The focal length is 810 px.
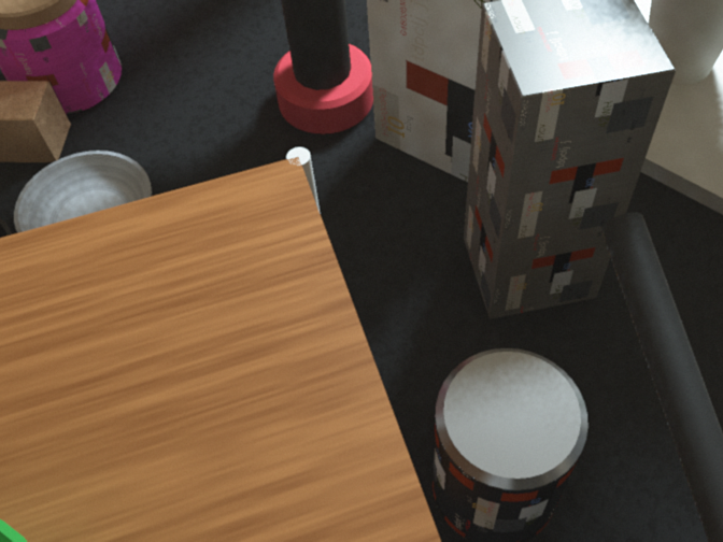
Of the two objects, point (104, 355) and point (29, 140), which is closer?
point (104, 355)

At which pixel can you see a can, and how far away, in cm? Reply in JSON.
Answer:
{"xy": [505, 444], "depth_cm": 38.2}

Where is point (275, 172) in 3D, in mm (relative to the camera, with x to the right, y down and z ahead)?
(-42, -49, 403)

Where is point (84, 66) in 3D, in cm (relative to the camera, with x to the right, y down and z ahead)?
(-21.6, -16.0, 64.2)

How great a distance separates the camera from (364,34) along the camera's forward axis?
0.709 meters

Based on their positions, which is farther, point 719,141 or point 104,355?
point 719,141

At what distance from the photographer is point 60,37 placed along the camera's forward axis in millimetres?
611

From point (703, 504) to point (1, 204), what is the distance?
1.728 feet

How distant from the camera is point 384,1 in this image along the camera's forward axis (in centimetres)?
52.2

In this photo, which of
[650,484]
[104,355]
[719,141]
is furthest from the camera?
[719,141]

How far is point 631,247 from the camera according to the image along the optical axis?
40.2 centimetres

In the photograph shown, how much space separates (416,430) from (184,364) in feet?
0.661

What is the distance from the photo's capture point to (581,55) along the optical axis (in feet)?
1.265

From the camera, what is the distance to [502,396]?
39.6 centimetres

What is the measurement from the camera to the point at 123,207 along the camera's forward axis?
1.302 ft

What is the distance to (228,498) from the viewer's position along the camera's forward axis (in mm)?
314

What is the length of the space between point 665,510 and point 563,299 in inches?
5.80

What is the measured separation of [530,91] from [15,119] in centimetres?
40.8
